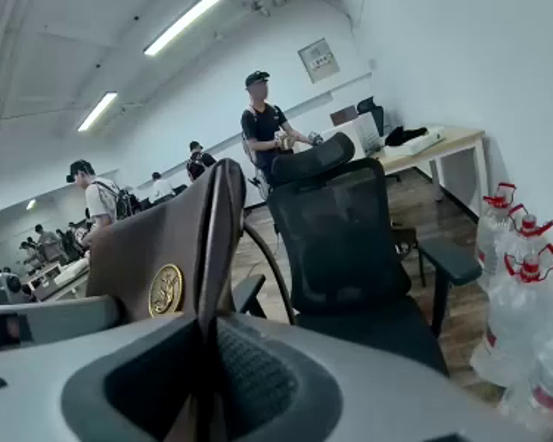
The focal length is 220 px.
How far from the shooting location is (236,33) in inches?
114.19

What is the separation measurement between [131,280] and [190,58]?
170.97 inches

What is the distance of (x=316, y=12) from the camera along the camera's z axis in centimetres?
261.9

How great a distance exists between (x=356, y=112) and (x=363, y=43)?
1905mm

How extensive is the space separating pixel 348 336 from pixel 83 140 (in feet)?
18.267

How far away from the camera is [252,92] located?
1.832m

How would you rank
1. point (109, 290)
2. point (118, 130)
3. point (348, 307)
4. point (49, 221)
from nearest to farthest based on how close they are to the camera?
point (109, 290), point (348, 307), point (49, 221), point (118, 130)

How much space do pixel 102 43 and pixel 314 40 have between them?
9.959ft

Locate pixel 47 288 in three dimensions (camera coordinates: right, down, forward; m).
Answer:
(-1.973, 0.674, 1.280)

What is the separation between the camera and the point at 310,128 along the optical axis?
342.5 cm

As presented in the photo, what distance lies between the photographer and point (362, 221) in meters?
0.932

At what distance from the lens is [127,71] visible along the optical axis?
2.602 m

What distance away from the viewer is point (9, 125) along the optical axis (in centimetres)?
173.9

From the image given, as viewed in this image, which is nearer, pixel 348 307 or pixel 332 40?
pixel 348 307

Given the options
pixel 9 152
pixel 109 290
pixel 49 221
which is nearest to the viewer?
pixel 109 290

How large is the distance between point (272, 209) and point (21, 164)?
483.6 cm

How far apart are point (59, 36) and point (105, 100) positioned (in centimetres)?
121.8

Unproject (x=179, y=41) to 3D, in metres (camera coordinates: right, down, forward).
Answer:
(-1.311, -2.777, 2.577)

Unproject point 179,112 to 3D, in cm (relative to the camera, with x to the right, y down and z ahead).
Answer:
(-175.3, -208.4, 364.3)

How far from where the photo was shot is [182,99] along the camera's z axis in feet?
11.561

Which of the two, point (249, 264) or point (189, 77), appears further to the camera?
point (189, 77)

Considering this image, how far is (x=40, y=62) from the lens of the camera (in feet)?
4.439

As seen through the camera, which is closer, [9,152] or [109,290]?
[109,290]
